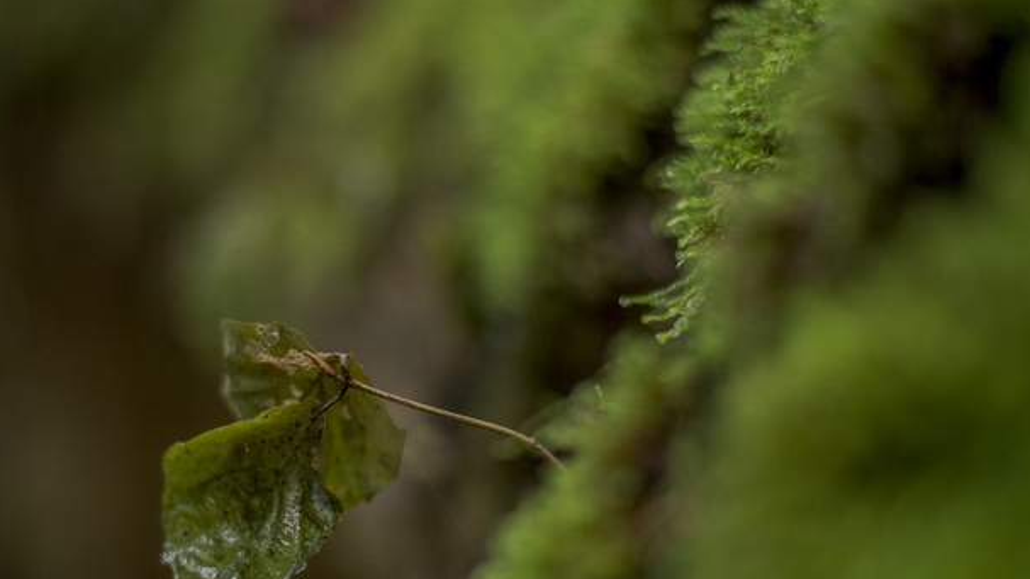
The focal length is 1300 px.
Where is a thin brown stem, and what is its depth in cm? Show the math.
Location: (438, 411)
Endpoints: (309, 357), (564, 466)
Span in pixels = sqrt((564 - 309)^2 + (466 - 357)^2) = 277 px
Physical span ≈ 3.1 cm
Distance = focal length * physical span / span in pixels = 1300 * 3.1 / 277 = 14.5 cm
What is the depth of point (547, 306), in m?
0.20
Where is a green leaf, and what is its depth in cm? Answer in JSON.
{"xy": [246, 508], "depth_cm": 14.3}
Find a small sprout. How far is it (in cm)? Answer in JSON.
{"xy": [280, 467], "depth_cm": 14.5}
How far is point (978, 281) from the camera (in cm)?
9.9
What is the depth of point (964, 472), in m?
0.10
